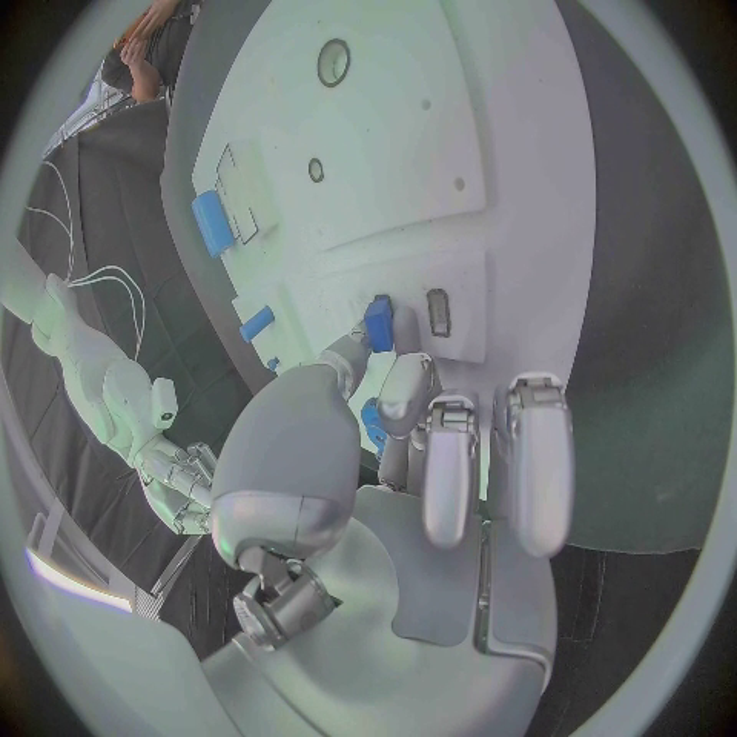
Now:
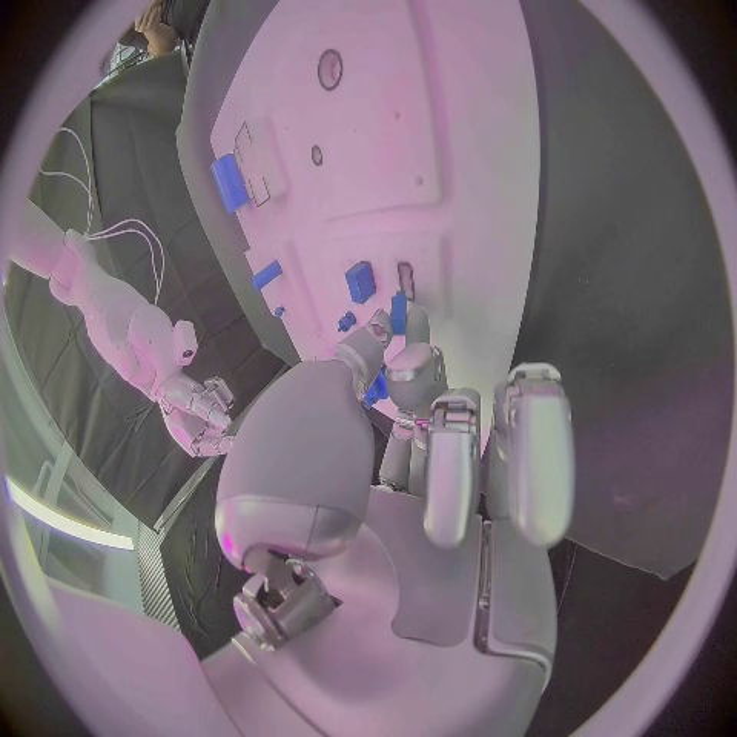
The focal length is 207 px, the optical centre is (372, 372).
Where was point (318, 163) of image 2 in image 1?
[318, 180]
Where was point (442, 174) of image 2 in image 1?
[486, 175]
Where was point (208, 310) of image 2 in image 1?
[197, 365]
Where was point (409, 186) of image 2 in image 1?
[444, 192]
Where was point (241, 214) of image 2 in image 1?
[226, 257]
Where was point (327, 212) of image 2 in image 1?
[331, 238]
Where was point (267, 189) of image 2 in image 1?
[255, 222]
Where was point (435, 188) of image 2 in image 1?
[480, 191]
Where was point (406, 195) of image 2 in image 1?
[440, 204]
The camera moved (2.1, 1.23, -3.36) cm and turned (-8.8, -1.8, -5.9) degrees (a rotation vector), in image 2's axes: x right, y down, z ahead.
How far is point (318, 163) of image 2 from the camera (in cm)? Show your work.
In image 1: (318, 180)
Lens distortion: too large to triangulate
Depth by eye: about 12.2 cm
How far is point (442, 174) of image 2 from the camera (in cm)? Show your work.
In image 1: (486, 175)
Lens distortion: too large to triangulate
Depth by eye: about 8.7 cm
